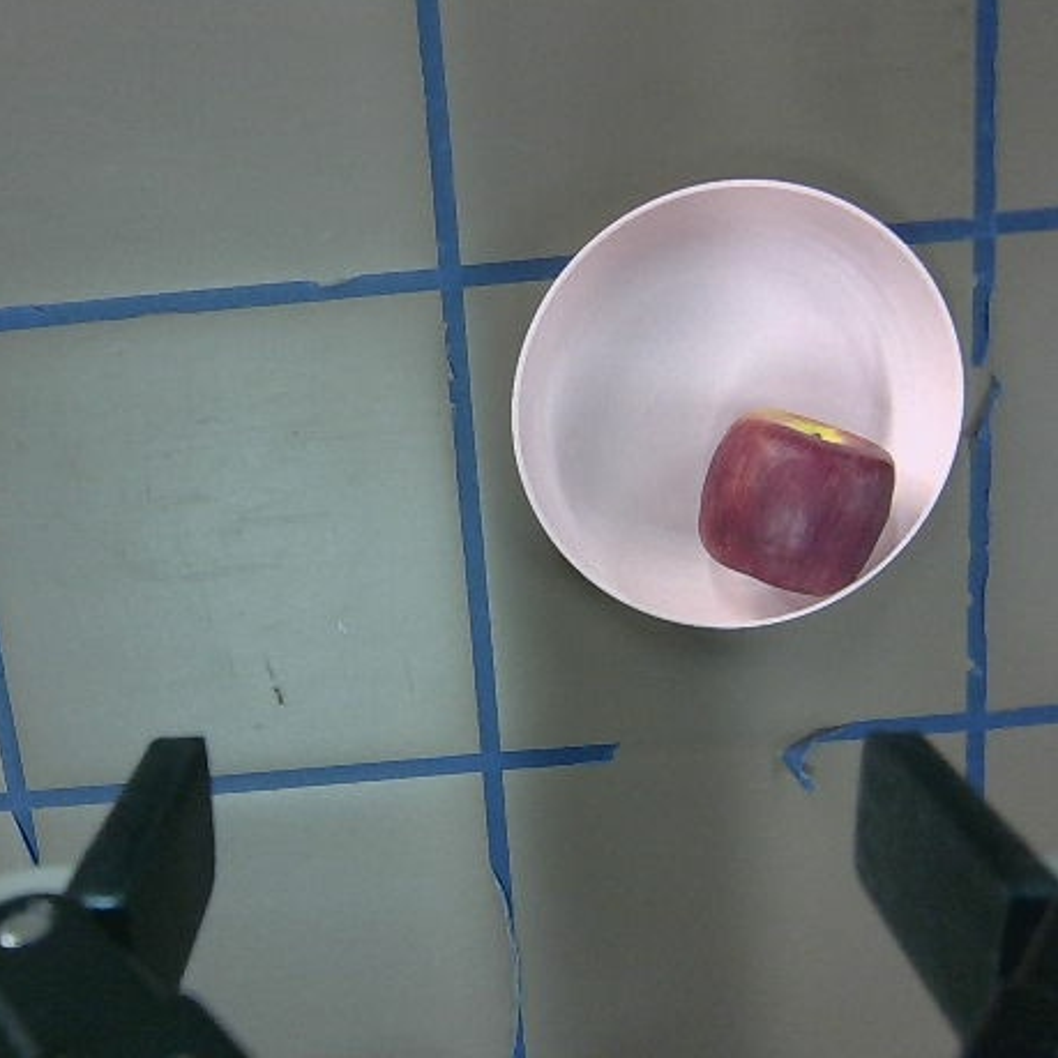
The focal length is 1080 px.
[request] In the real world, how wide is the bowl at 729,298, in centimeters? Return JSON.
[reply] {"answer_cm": 19.6}
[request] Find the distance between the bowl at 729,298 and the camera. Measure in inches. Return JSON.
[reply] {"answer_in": 18.9}
